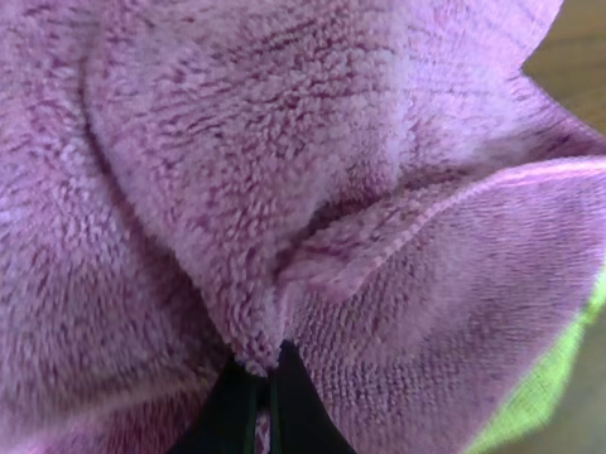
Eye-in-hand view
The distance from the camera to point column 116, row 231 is 11.5cm.
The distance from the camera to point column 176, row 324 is 11.1cm.
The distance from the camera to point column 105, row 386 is 10.5cm.
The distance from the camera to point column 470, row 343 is 14.2cm.
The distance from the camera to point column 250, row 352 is 8.8cm.
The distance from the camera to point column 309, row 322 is 12.0cm.
